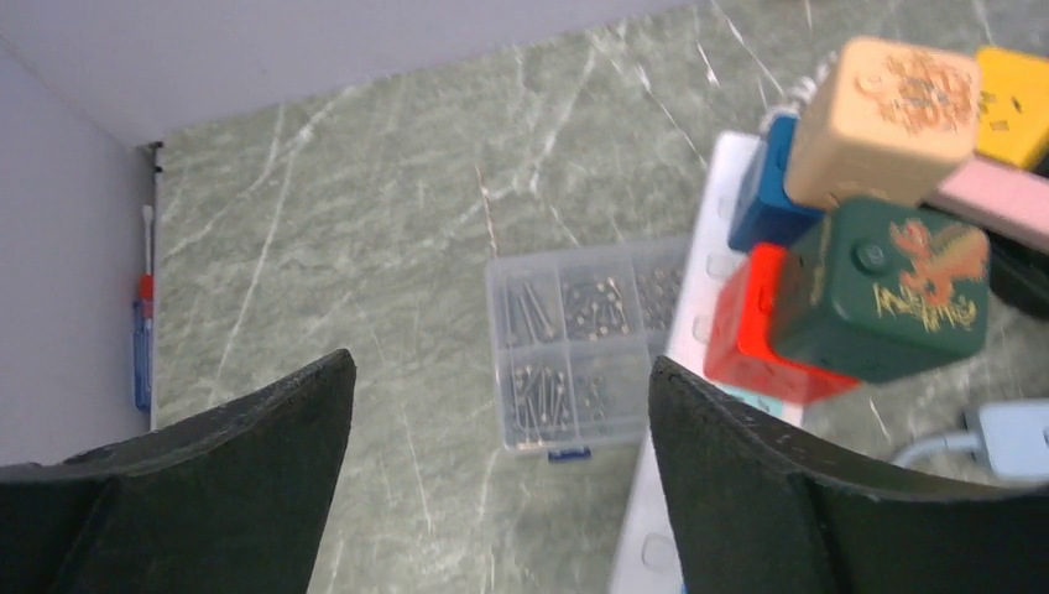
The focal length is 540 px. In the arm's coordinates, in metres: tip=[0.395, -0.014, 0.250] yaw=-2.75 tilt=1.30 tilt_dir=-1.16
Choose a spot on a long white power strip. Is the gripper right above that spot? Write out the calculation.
Long white power strip: at (650, 556)
Going straight down, the gripper lands at: (541, 464)
Offset right in the picture ≈ 0.059 m
Offset up in the picture ≈ -0.055 m
Picture right, in the arm's axes = (cos(yaw), sin(yaw)) = (cos(-2.75), sin(-2.75)) = (-0.924, -0.382)
Picture up, in the arm's axes = (-sin(yaw), cos(yaw)) = (0.382, -0.924)
Move = offset right · picture right + offset up · picture up = 0.059 · (-0.924, -0.382) + (-0.055) · (0.382, -0.924) = (-0.076, 0.028) m
Goal = tip + move = (0.395, -0.014) + (-0.076, 0.028) = (0.319, 0.014) m
Length of the move = √((-0.076)² + 0.028²) = 0.081 m
Lined up (within 0.02 m)? 0.081 ≥ 0.02, so no
